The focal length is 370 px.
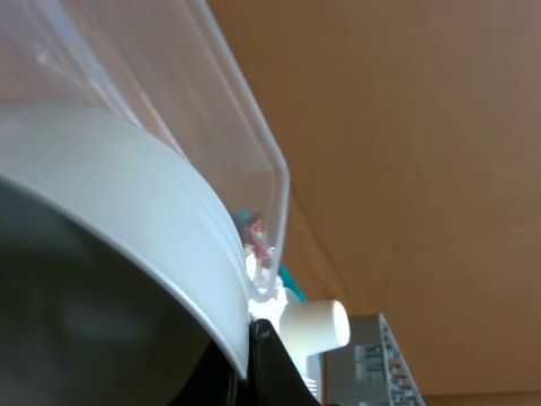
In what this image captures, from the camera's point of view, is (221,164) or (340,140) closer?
(221,164)

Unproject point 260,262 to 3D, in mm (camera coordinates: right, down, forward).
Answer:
(-9, 50, 309)

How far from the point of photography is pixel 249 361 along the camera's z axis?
0.247 ft

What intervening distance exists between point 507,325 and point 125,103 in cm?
101.3

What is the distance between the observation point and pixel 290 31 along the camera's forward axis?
0.564 meters

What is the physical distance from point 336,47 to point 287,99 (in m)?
0.113

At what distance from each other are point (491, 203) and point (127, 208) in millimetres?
782

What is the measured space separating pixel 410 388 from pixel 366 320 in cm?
32.6

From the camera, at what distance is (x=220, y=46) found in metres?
0.327

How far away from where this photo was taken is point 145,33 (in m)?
0.324

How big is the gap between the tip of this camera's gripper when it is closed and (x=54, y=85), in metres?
0.259

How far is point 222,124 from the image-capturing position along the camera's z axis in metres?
0.373

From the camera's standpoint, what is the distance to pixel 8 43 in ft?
0.772

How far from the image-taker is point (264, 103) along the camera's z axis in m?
0.642

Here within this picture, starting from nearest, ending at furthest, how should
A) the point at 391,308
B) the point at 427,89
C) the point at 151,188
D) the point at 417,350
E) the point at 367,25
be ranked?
the point at 151,188, the point at 367,25, the point at 427,89, the point at 391,308, the point at 417,350

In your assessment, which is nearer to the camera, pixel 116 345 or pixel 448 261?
pixel 116 345

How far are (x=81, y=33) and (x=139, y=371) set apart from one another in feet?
0.974

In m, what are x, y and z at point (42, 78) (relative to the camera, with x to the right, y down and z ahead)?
(-0.166, -0.091, 0.254)

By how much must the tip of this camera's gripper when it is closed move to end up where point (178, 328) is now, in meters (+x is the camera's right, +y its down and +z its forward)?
(-0.023, 0.008, 0.025)

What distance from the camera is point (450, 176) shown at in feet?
2.251

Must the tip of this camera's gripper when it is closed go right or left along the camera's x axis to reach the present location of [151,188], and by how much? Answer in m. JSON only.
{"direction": "left", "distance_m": 0.017}

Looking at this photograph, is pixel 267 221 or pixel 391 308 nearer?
pixel 267 221

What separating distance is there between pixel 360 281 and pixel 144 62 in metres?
0.731

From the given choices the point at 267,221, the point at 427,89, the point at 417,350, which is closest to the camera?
the point at 267,221

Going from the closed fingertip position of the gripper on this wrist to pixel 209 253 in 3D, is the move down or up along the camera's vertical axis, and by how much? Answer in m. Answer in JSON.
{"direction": "up", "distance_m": 0.023}

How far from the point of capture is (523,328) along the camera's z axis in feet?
3.064

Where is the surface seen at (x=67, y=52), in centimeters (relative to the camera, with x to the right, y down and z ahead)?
(-16.4, -12.1, 28.2)
